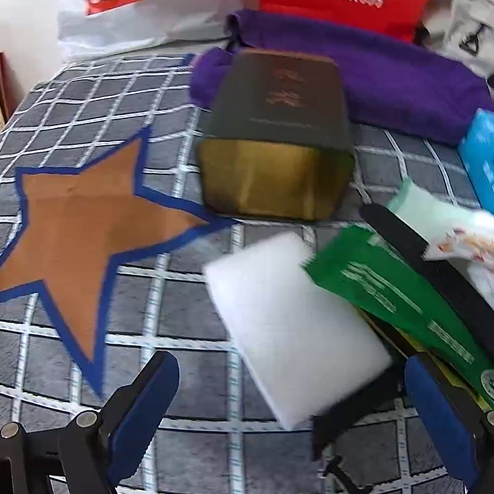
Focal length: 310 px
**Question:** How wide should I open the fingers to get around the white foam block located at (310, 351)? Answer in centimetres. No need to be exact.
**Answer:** 4 centimetres.

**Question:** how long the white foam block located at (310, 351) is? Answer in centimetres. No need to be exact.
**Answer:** 8 centimetres.

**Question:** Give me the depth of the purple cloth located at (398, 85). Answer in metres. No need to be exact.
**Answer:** 0.30 metres.

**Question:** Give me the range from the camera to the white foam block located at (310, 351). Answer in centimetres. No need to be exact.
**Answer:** 12 centimetres.

